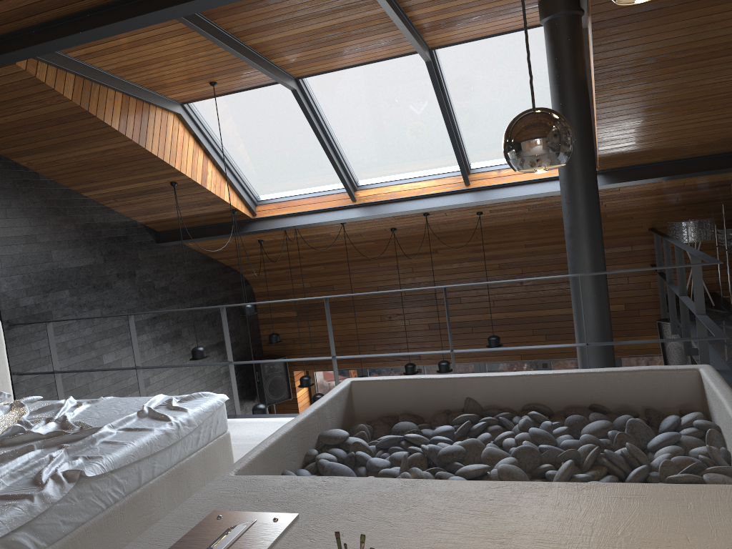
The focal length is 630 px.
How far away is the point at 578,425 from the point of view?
285 cm

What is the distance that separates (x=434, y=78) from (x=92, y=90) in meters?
2.94

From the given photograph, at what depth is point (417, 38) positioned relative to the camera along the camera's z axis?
522cm

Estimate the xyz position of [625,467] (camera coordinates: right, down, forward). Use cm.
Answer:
(95, 72, 233)

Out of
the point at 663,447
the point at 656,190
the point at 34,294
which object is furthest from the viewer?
the point at 656,190

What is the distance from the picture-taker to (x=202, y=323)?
8.85m

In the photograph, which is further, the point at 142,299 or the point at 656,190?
the point at 142,299

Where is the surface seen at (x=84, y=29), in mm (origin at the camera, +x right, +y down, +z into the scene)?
(-1809, -1566, 4077)

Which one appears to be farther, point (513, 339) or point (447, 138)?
point (513, 339)

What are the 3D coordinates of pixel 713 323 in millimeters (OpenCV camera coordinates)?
(2431, 351, 4431)

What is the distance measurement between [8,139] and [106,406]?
3.56 meters

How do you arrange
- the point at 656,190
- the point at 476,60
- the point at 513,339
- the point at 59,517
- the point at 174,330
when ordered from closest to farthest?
1. the point at 59,517
2. the point at 476,60
3. the point at 656,190
4. the point at 174,330
5. the point at 513,339

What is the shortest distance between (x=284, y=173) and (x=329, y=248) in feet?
5.69

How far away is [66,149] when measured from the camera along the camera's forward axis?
592cm

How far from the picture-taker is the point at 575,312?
500cm

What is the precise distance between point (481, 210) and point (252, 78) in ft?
9.89

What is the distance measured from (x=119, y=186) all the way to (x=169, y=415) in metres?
4.38

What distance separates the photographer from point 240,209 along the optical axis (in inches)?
292

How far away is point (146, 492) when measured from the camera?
8.88 feet

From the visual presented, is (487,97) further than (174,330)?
No

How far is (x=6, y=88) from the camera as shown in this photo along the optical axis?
4.94 m

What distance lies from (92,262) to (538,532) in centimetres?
644

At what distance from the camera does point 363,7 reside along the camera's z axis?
4666 millimetres
